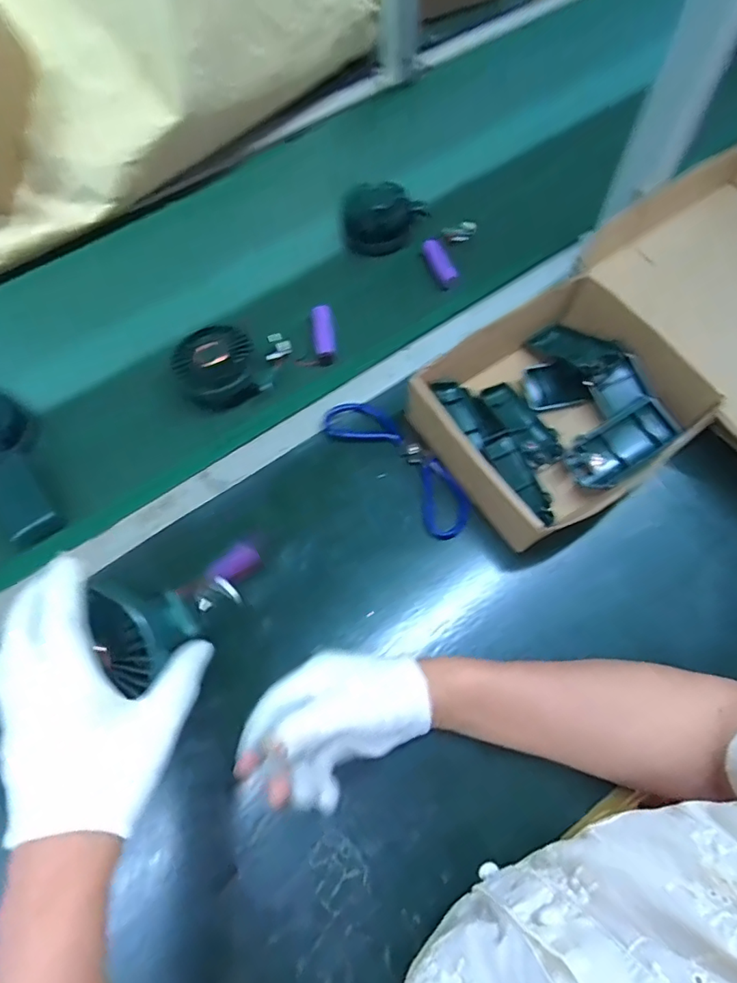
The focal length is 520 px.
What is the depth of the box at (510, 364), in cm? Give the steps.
Endpoints: (461, 486), (656, 331)
Physical size: about 22.9 cm
Size in pixels = sqrt((656 - 461)^2 + (486 - 331)^2) = 249 px
Distance = focal length * physical size / size in pixels = 520 * 22.9 / 249 = 47.8 cm
